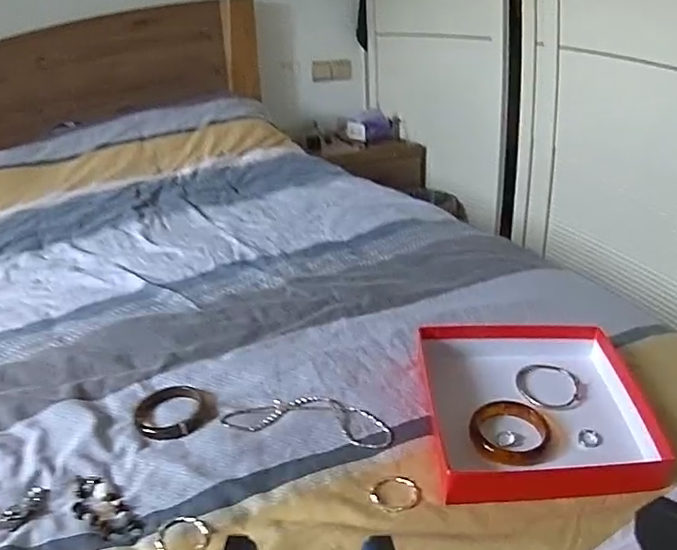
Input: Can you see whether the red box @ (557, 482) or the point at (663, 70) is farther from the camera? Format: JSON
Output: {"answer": "point at (663, 70)"}
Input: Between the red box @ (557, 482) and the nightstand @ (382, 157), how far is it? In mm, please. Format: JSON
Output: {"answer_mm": 1696}
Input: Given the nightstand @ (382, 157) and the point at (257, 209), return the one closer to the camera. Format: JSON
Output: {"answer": "point at (257, 209)"}
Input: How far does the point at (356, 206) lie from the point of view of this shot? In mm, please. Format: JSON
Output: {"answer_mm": 1068}
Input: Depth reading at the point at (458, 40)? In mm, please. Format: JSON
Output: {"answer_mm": 1749}
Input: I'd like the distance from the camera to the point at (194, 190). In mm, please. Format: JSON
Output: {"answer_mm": 1270}
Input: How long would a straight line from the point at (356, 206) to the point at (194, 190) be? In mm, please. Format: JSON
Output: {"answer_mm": 417}
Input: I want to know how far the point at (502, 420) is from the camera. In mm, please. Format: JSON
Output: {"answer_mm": 496}
